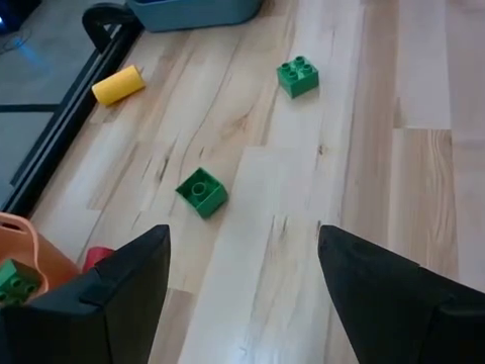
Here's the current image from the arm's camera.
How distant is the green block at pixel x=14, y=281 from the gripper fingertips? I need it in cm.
25.7

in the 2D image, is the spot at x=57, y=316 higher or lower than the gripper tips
lower

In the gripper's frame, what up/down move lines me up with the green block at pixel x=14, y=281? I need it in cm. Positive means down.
11.7

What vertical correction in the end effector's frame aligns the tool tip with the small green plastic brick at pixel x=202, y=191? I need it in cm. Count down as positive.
5.1

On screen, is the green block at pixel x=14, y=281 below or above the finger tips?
below

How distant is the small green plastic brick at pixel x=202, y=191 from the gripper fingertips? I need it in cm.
18.9

